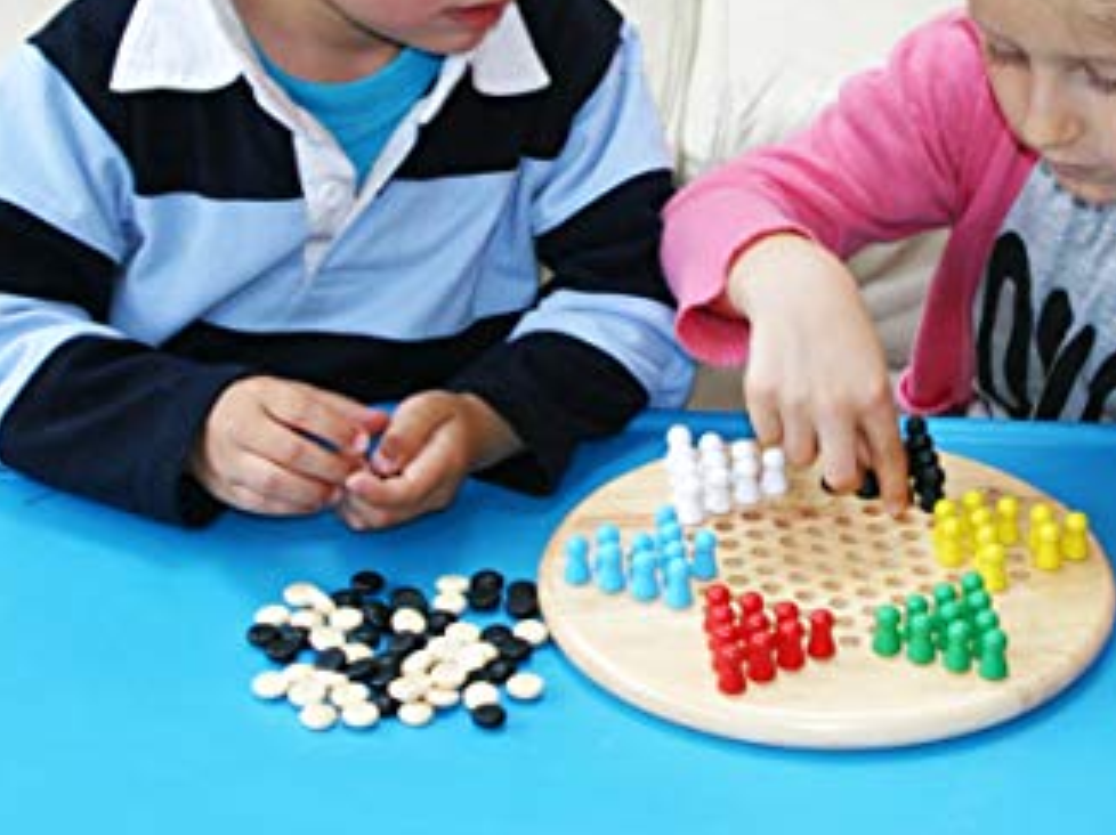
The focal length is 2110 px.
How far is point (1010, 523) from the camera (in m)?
0.998
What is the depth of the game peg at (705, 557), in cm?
97.3
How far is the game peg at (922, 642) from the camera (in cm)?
91.0
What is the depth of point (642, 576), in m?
0.953
